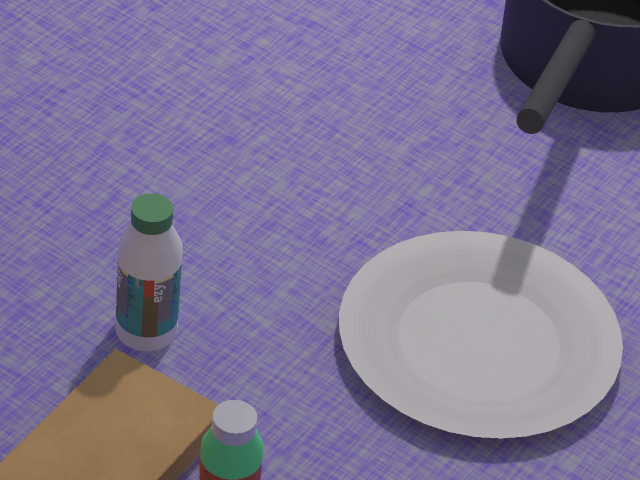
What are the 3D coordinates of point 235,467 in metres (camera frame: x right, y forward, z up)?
(-0.057, 1.573, -0.153)

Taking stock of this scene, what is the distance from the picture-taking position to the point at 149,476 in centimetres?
162.0

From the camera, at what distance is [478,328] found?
1780mm

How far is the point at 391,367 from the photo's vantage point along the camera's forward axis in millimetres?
1734

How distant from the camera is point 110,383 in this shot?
1680 mm

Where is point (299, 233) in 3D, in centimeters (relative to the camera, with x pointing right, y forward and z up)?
(-1.6, 184.4, 0.5)

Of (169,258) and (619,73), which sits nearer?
(169,258)

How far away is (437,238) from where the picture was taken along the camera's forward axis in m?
1.833

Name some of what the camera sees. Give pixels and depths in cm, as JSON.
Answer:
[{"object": "bottle", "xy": [149, 276], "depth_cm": 168.5}]

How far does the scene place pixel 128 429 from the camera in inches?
64.95

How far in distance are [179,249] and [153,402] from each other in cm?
11.3

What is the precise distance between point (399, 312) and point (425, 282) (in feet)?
0.128

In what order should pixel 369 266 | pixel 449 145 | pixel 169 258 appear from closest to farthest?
pixel 169 258
pixel 369 266
pixel 449 145

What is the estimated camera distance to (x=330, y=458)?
167.9 centimetres

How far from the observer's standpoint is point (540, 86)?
1816 mm

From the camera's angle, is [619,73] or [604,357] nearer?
[604,357]

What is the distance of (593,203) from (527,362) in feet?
0.647

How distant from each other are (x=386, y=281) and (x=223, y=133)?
0.217 metres
